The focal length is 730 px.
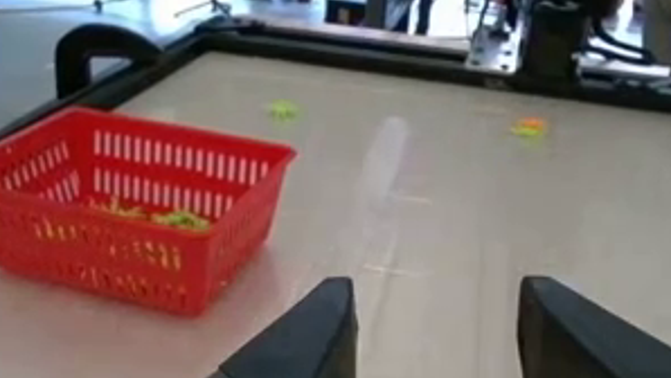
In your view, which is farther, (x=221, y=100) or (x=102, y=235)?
(x=221, y=100)

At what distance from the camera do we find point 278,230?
0.446 m

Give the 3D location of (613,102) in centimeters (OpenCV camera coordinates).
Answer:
(27.1, -8.4, 69.6)

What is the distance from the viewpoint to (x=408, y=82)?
2.356 ft

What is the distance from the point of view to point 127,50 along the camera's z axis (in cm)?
65.5

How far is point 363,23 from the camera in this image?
221.9 centimetres

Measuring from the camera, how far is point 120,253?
35.2cm

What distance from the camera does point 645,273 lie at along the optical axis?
42.6 centimetres

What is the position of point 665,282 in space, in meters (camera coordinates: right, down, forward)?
(0.195, 0.055, 0.419)

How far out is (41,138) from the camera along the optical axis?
0.423 meters

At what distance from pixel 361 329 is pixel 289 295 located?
0.045 metres

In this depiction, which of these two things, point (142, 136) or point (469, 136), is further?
point (469, 136)

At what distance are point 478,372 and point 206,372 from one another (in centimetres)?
12.5

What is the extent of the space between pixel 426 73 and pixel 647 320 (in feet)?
1.309

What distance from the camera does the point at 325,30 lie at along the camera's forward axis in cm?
81.3

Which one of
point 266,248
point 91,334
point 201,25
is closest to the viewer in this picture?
point 91,334

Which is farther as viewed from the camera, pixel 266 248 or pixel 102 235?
pixel 266 248

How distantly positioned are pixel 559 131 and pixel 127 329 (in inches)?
16.63

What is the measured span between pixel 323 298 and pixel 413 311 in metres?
0.288

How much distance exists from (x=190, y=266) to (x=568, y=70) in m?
0.488

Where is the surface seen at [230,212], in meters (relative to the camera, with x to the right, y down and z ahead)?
(-0.050, 0.011, 0.352)

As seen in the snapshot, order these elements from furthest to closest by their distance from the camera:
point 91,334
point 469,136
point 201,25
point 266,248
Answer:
1. point 201,25
2. point 469,136
3. point 266,248
4. point 91,334

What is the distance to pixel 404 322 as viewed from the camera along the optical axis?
0.369m
